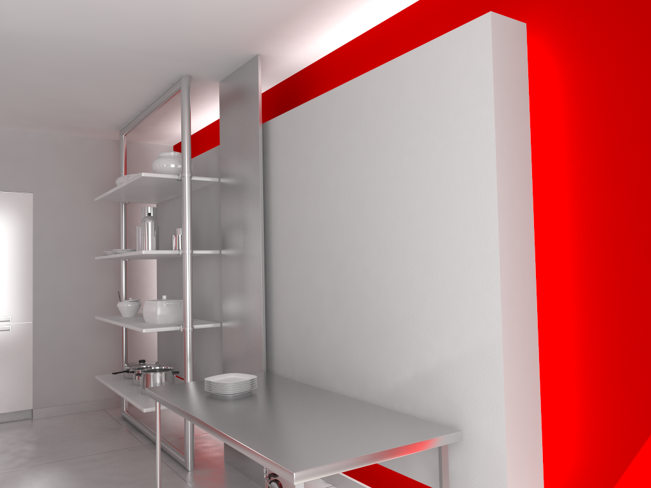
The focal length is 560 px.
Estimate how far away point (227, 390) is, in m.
2.796
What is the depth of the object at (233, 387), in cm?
280.7
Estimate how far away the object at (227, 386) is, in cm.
280.8
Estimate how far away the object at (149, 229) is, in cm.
394.4
